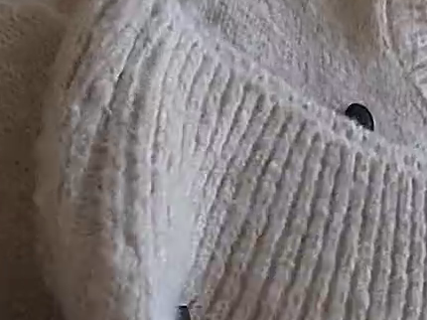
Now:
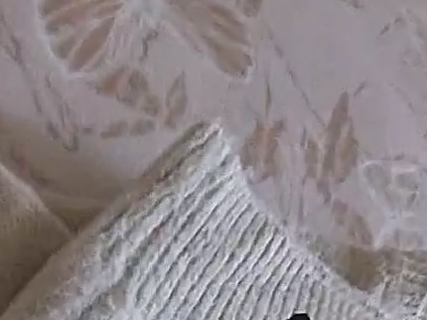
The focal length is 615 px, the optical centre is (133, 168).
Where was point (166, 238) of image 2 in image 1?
moved
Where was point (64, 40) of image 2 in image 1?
out of view
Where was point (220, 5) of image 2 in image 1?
out of view
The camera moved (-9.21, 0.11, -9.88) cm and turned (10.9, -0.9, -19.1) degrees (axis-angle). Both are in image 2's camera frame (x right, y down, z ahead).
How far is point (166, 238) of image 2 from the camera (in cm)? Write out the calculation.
In image 1: it moved, so can't triangulate
Depth ≈ 17.6 cm
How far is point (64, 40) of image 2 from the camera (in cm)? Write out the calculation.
In image 1: out of view, so can't triangulate
Depth ≈ 23.9 cm
